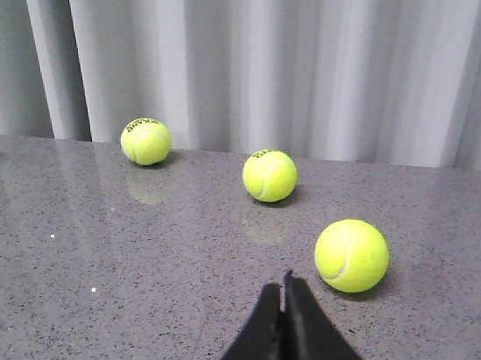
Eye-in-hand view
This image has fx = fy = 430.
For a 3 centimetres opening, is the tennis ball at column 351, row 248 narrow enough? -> No.
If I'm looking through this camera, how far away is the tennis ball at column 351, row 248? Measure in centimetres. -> ~37 centimetres.
